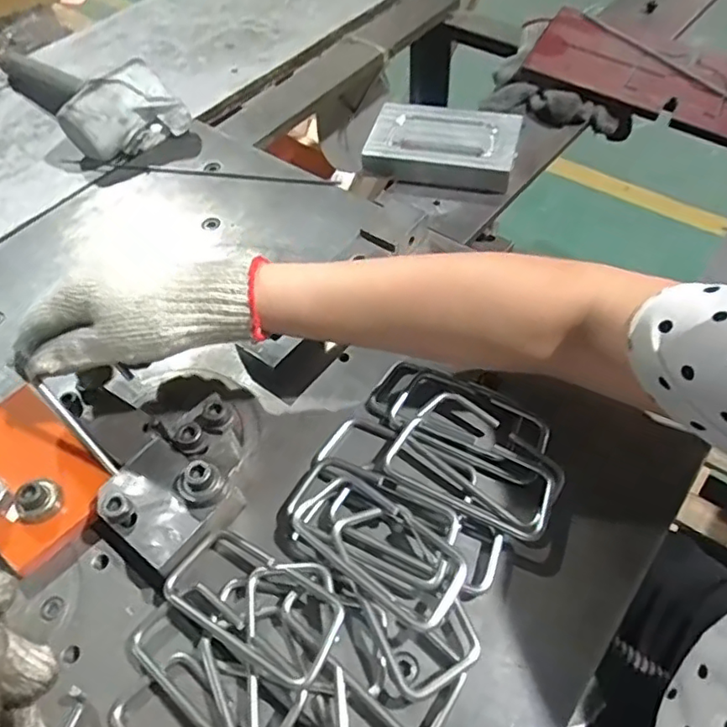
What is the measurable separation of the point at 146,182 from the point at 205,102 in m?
0.18

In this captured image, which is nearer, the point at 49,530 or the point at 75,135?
the point at 49,530

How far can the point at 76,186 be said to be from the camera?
2.027 ft

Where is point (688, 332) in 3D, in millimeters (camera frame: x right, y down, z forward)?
(169, -16, 310)

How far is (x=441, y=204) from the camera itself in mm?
562

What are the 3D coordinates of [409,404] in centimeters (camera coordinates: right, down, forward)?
(3.3, 2.9, 43.3)

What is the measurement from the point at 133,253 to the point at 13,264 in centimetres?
11.0

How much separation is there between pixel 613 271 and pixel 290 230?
298 millimetres

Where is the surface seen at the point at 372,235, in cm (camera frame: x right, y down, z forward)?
(0.7, -10.8, 50.3)

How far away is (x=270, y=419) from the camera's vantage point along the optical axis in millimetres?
430

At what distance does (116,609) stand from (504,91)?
0.62 meters

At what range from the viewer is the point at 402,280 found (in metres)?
0.36

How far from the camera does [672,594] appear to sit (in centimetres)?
57.6

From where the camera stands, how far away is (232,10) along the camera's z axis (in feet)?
2.87

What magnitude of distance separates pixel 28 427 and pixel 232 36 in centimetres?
64.1

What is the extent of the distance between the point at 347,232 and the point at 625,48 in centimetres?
43.0

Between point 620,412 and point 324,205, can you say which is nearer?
point 620,412

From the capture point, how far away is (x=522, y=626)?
1.114 feet

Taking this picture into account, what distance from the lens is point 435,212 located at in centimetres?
56.0

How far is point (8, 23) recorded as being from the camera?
211.5 cm

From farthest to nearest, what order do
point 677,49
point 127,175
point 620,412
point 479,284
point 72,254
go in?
point 677,49
point 127,175
point 72,254
point 620,412
point 479,284

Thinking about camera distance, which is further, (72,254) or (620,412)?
(72,254)

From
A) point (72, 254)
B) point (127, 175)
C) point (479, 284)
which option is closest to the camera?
point (479, 284)
